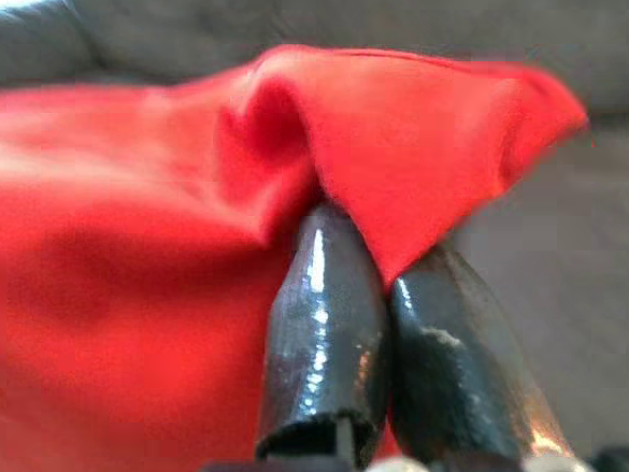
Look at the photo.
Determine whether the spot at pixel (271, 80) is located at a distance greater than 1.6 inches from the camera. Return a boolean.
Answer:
true
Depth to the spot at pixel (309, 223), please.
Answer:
about 7.2 centimetres
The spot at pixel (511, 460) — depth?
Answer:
about 5.5 centimetres
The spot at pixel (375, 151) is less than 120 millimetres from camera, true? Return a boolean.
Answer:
true
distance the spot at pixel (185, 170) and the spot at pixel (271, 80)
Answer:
about 3.6 centimetres
